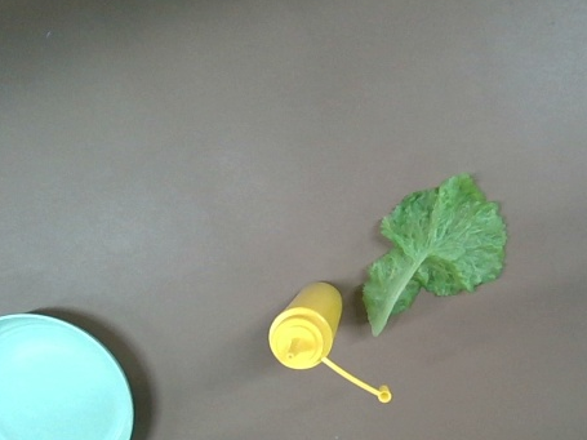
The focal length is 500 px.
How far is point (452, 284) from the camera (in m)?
0.502
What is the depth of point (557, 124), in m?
0.481
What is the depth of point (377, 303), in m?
0.479
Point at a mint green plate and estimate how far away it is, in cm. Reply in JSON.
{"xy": [40, 394], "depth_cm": 52.1}
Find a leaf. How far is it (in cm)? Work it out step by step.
Location: (444, 230)
Edge pixels: (367, 276), (500, 215)
Span in the image = sqrt((500 - 367)^2 + (276 - 215)^2) = 146 px
Physical span: about 14.2 cm
Distance from the camera = focal length * physical span / span in the image = 500 * 14.2 / 146 = 48.6 cm
